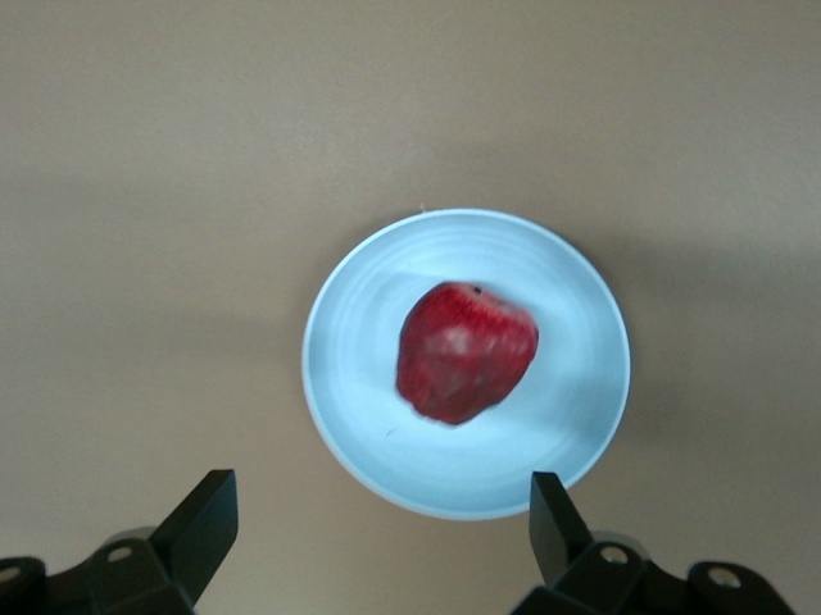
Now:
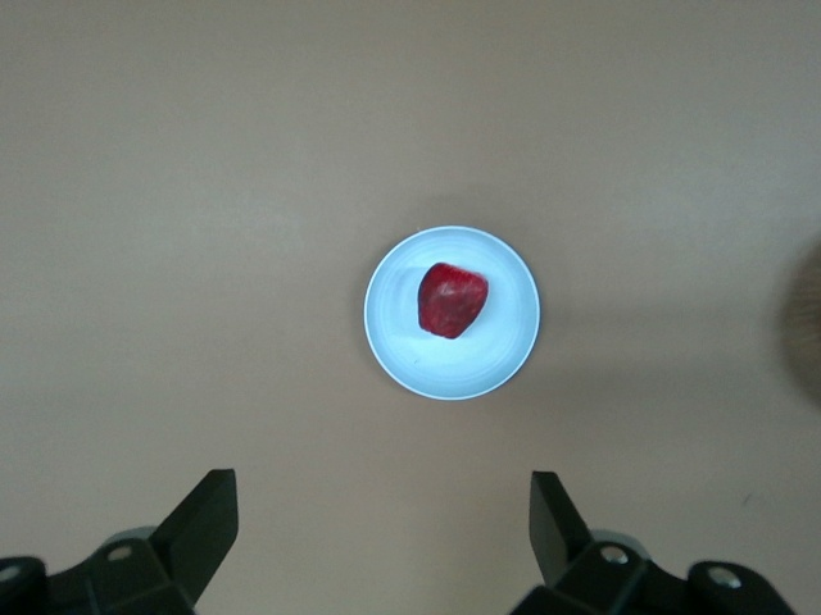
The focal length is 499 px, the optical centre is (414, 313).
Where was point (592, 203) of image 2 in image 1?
[774, 199]
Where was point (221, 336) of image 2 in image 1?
[81, 334]
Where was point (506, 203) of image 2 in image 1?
[601, 176]
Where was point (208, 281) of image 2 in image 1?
[63, 241]
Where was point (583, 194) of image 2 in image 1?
[760, 179]
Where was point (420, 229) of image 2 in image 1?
[424, 208]
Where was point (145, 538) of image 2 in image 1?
on the gripper
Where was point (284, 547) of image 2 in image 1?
out of view
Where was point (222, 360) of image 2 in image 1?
[83, 372]
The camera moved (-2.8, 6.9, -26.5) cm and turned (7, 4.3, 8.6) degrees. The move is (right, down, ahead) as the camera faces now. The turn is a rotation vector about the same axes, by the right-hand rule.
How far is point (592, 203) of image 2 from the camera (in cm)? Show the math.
Match in image 1: (774, 199)
Lens distortion: small
Without the rotation = (774, 199) rotated by (-7, -4.3, -8.6) degrees = (697, 220)
Disparity in x = 697 - 592 = 105 px
Pixels from centre = 697 - 414 = 283 px
Depth = (focal length * move right - pixels from centre * move ahead) / disparity = (499 * (-2.8) - 283 * (-26.5)) / 105 = (-1397.2 - (-7499.5)) / 105 = 6102.3 / 105 = 58.1 cm
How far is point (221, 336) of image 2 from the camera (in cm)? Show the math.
Match in image 1: (81, 334)
Lens distortion: small
Without the rotation = (81, 334) rotated by (-7, -4.3, -8.6) degrees = (29, 455)
Disparity in x = 29 - 221 = -192 px
Pixels from centre = 29 - 414 = -385 px
Depth = (focal length * move right - pixels from centre * move ahead) / disparity = (499 * (-2.8) - (-385) * (-26.5)) / (-192) = (-1397.2 - 10202.5) / (-192) = -11599.7 / (-192) = 60.4 cm
